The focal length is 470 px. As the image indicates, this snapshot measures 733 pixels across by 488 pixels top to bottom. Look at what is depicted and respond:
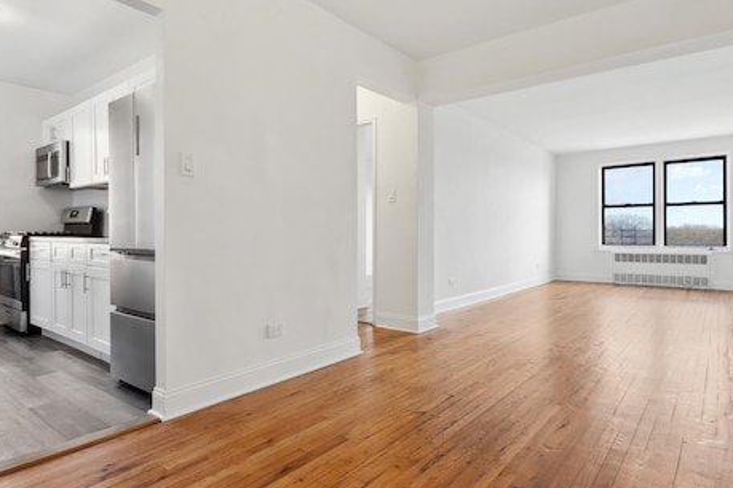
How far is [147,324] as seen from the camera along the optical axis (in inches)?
108

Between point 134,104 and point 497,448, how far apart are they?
9.28 ft

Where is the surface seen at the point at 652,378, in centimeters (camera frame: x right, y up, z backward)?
(191, -90, -326)

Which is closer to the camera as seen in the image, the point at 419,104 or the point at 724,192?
the point at 419,104

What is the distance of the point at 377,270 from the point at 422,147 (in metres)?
1.32

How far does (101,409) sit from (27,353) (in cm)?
172

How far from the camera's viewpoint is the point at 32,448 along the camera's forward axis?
2.15 m

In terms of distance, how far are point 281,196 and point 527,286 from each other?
6.59m

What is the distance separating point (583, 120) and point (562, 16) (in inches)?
153

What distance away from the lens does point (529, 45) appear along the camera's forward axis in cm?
386

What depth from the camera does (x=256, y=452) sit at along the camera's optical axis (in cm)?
213

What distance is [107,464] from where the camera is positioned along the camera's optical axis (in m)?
1.99

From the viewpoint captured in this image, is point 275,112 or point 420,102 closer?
point 275,112

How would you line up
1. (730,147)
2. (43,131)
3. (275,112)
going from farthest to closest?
(730,147) → (43,131) → (275,112)

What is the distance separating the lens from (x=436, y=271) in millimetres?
5961

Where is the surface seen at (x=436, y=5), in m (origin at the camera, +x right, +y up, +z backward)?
(0.51, 1.75, -3.45)

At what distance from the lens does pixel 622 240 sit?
9.56 metres

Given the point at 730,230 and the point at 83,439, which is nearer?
the point at 83,439

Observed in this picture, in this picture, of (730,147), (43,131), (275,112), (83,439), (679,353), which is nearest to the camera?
(83,439)

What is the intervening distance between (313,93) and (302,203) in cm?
82

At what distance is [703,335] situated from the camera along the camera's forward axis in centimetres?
465

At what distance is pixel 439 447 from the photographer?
220 cm

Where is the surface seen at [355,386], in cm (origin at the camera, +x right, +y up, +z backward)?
(-8, -92, -304)
